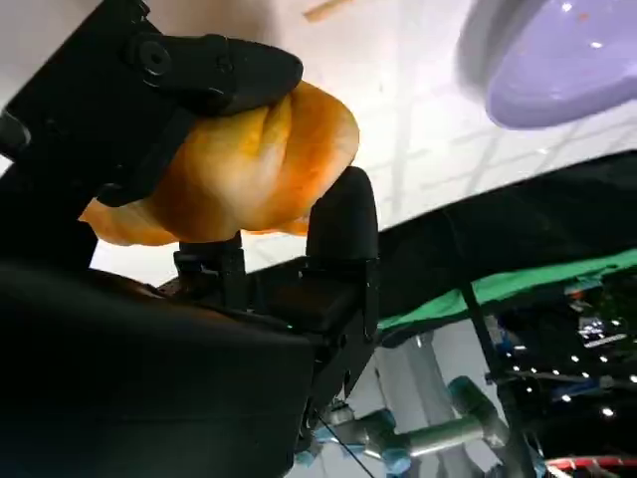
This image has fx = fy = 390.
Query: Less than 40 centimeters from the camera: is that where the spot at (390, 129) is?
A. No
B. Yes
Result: B
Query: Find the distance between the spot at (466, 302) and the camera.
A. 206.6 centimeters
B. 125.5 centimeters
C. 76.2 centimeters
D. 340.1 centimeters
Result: C
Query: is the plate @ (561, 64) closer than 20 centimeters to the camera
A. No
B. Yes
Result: A
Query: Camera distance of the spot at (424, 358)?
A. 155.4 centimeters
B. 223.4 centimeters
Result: A
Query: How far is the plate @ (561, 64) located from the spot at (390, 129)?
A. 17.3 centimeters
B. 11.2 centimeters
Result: B
